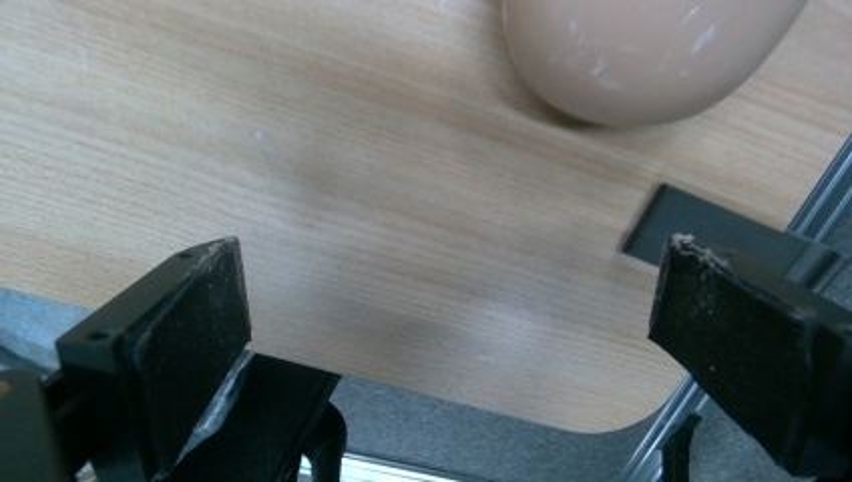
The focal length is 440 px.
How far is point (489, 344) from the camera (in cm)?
13.0
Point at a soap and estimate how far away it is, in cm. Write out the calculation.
Position in the image: (642, 49)
Opposite edges: (513, 63), (760, 63)
Size in the image = 760 - 513 = 247 px
Actual size ~ 4.5 cm
Distance from the camera = focal length * actual size / size in the image = 440 * 4.5 / 247 = 8.0 cm
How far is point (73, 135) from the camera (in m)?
0.107
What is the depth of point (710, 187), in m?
0.111
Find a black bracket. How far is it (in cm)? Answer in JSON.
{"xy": [704, 227], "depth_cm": 11.1}
